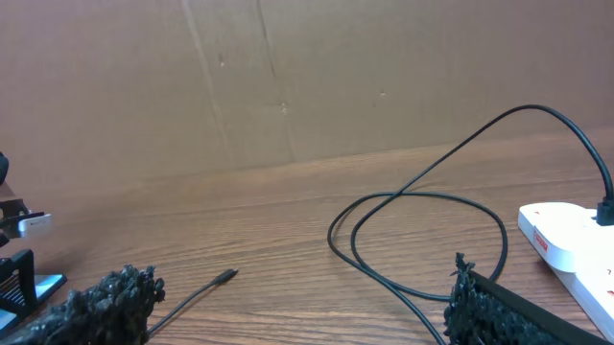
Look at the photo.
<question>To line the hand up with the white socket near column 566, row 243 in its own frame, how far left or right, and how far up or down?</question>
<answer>right 22.3 cm, down 9.5 cm</answer>
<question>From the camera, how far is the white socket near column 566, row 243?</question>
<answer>around 26.3 cm</answer>
